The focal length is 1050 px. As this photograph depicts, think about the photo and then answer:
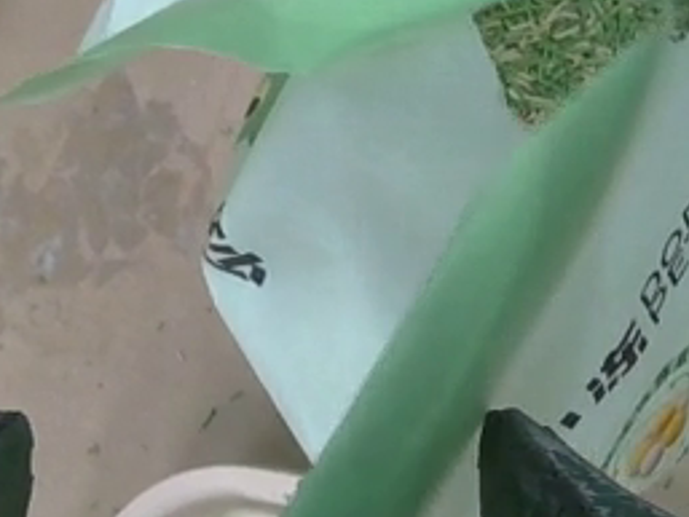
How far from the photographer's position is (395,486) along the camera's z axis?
13.3cm

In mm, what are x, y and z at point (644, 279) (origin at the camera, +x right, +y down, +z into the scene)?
(51, 4, 180)

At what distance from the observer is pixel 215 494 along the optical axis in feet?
1.16

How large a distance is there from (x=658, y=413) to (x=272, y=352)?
0.09 m

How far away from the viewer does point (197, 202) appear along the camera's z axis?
1.491 feet

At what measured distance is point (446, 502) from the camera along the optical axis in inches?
5.69

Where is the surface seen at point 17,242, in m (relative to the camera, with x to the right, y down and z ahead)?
(-0.153, -0.007, 0.483)

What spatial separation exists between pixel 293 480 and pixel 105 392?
0.486ft

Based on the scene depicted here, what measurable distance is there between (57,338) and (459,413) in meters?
0.37

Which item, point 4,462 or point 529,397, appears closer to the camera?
point 4,462

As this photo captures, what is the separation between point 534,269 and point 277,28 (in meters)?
0.05

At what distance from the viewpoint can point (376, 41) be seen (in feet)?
0.50

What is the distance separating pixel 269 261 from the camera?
0.23 m

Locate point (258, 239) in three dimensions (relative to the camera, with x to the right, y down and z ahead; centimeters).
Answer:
(-1.9, -0.4, 22.5)

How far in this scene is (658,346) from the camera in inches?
7.76

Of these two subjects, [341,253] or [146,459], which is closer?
[341,253]

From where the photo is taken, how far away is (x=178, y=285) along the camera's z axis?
0.46 metres

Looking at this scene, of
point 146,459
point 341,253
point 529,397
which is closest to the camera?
point 529,397

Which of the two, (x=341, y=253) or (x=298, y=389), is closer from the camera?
(x=341, y=253)

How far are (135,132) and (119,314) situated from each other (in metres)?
0.08

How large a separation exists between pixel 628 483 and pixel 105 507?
29.7cm

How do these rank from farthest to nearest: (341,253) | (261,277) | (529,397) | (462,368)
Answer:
(261,277), (341,253), (529,397), (462,368)

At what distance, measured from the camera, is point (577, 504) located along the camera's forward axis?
108 mm
